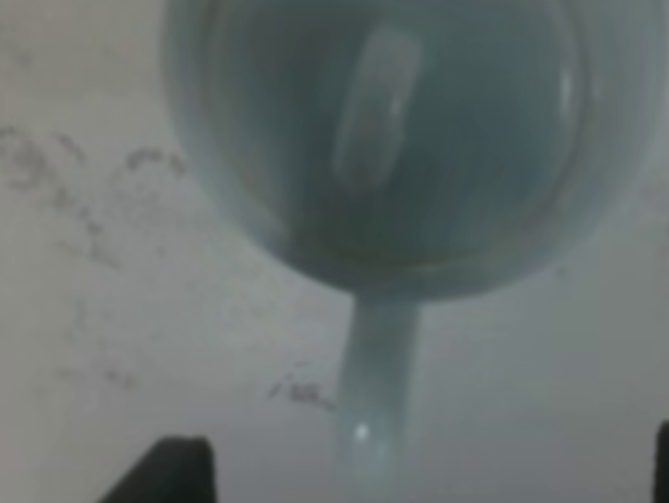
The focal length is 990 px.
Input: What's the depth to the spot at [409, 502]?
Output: 9.1 inches
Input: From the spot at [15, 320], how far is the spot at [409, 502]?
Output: 3.9 inches
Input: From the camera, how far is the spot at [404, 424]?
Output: 8.8 inches
